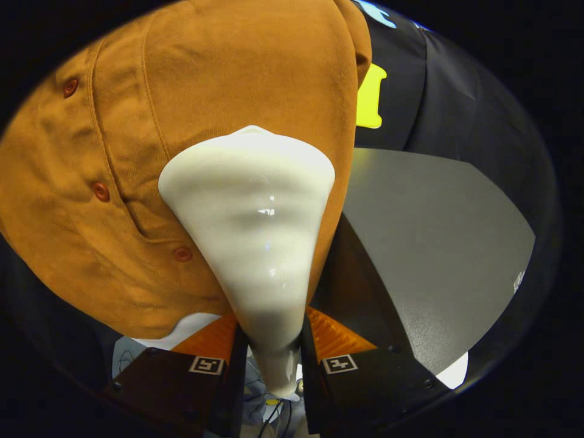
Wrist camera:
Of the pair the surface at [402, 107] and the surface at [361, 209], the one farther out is the surface at [402, 107].
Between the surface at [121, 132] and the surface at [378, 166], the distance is 25.5 centimetres.
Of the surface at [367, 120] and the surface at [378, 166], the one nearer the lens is the surface at [378, 166].
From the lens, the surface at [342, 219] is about 15.9 centimetres away.
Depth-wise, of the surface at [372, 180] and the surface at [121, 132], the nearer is the surface at [121, 132].
